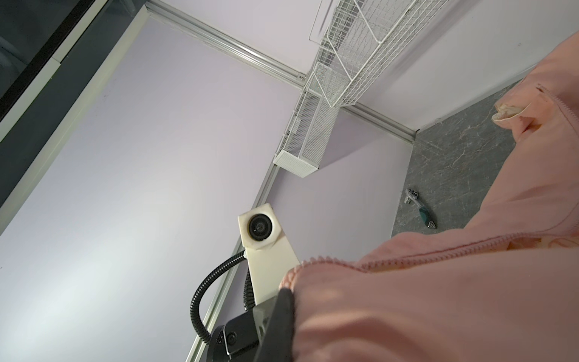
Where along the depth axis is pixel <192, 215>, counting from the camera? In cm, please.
69.2 centimetres

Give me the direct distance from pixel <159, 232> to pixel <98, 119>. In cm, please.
33.7 centimetres

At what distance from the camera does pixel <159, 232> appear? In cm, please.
67.4 centimetres

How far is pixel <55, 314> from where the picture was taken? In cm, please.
61.4 centimetres

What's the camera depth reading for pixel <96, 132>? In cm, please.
68.4 centimetres

